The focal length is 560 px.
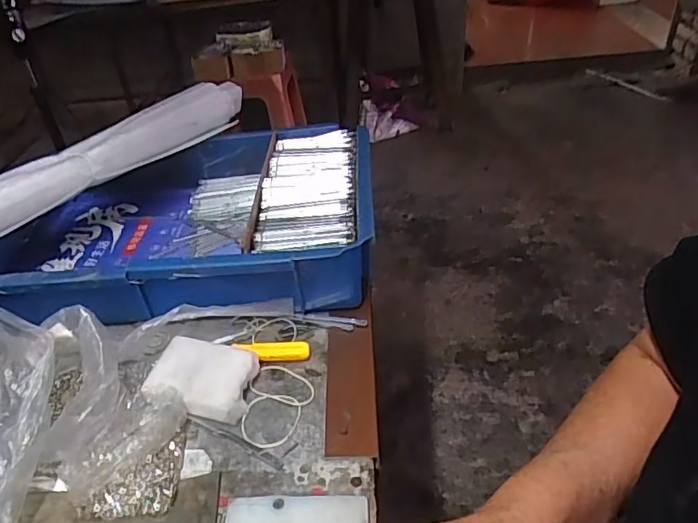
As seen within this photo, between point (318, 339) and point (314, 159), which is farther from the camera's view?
point (314, 159)

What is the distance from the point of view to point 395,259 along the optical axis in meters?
1.576

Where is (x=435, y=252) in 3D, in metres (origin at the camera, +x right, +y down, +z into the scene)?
(0.238, -0.026, 1.579)

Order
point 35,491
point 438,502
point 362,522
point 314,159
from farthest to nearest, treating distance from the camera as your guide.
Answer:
point 438,502 > point 314,159 > point 35,491 > point 362,522

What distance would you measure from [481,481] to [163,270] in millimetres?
813

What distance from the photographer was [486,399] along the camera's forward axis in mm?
1187

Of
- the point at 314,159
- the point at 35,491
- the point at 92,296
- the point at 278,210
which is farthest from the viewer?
the point at 314,159

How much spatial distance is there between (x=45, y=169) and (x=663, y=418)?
1.903ft

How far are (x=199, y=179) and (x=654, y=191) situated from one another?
1.391m

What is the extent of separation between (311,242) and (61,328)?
8.93 inches

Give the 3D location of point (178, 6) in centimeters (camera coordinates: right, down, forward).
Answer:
(-53.0, -79.1, 169.1)

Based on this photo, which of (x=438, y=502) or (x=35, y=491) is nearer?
(x=35, y=491)

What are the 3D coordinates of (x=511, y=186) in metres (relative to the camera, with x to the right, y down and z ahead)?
(0.495, -0.231, 1.749)

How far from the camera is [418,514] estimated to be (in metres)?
1.008

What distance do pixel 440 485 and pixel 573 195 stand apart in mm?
983

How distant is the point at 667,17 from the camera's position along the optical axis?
2.206 m

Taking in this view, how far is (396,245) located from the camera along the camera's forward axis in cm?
163.3

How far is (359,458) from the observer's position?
0.396 meters

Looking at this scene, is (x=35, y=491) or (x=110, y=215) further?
(x=110, y=215)

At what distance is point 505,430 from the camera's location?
1.129 meters

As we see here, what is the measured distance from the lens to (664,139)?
5.921 feet

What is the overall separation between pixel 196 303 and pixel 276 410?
13.9 centimetres

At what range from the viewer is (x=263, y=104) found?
171.8 cm
